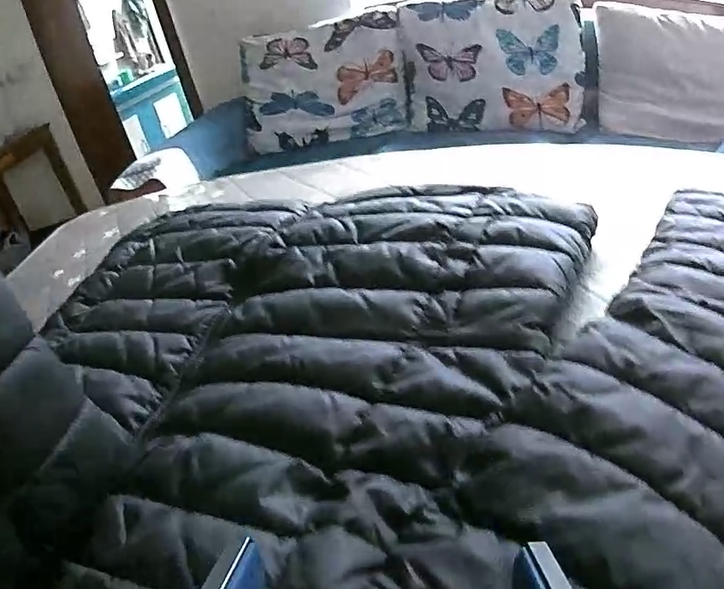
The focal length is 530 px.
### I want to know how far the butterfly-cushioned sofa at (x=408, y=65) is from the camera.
Depth: 165.7 cm.

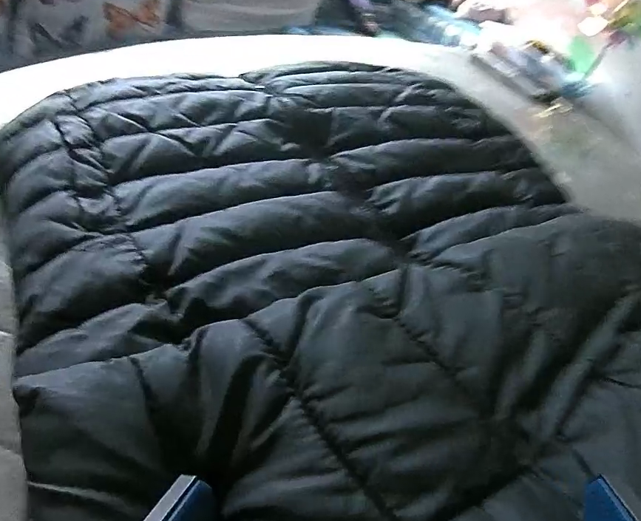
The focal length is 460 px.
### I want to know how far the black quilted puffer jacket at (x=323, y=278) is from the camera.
Depth: 21.4 cm.

